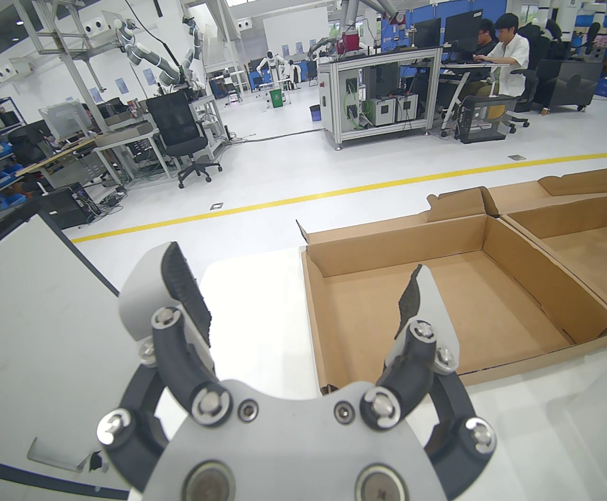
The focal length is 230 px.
Compared with the spot at [443, 385], the spot at [58, 217] is farther from the lens by 247cm.
The scene depth at the spot at [70, 280] is 43cm.
The spot at [170, 219] sits 229cm from the camera.
The spot at [107, 43] is at a depth of 304cm.
Out of the spot at [520, 46] and the spot at [129, 318], closest to the camera is the spot at [129, 318].
